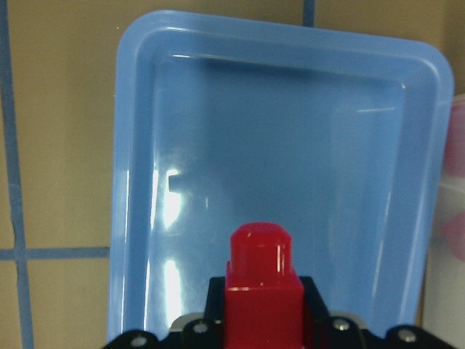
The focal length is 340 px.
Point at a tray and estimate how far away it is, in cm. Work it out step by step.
Pixel: (290, 145)
Opposite edges: (114, 174), (437, 185)
Size in the image = sqrt((437 - 114)^2 + (185 - 174)^2) = 323 px
Real size: about 26.8 cm
Depth = focal length * real size / size in the image = 340 * 26.8 / 323 = 28.2 cm
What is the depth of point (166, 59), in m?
0.279
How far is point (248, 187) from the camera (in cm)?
31.1
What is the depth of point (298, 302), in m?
0.135
